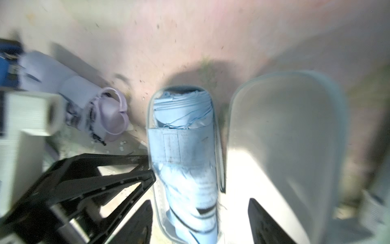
In the wrist camera image, the vertical offset of the open blue zip sleeve at (183, 146) from the gripper's pointing line is 2.1 cm up.
The lateral move that lines the hand up with the open blue zip sleeve at (183, 146) is 1.2 cm to the left.
The axial distance from the jaws to the open blue zip sleeve at (183, 146) is 3.5 cm.
